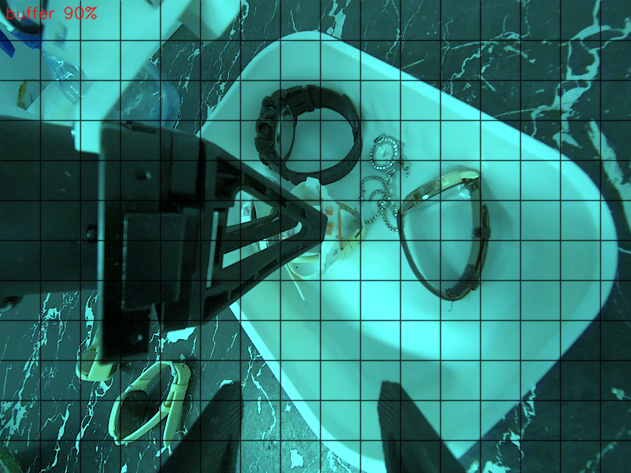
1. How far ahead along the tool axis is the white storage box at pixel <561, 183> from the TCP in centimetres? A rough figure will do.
About 7 centimetres
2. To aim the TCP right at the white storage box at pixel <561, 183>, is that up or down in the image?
Up
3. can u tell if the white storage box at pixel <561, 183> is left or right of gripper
Right
